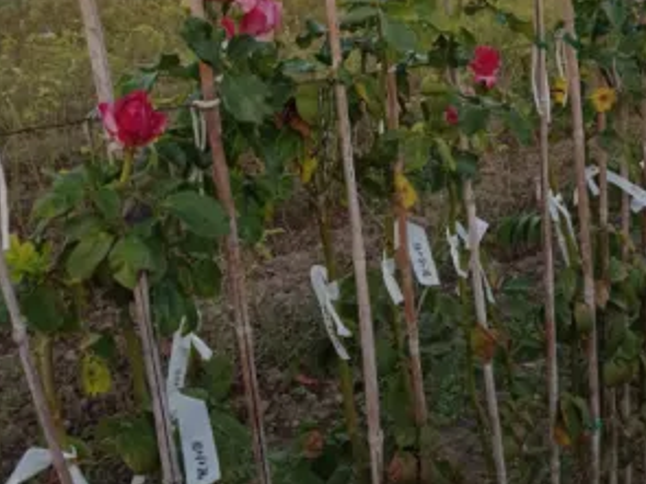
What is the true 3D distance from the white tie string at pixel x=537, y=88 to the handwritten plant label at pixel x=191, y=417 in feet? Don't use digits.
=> three feet
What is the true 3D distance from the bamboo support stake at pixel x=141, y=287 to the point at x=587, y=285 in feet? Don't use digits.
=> three feet
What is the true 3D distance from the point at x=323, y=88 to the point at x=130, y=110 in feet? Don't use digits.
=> one foot
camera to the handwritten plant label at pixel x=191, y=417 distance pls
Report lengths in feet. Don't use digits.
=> seven feet
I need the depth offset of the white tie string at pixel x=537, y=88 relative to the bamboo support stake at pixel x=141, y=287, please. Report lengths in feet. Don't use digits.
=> two feet
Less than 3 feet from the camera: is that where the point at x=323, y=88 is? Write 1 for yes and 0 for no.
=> 0
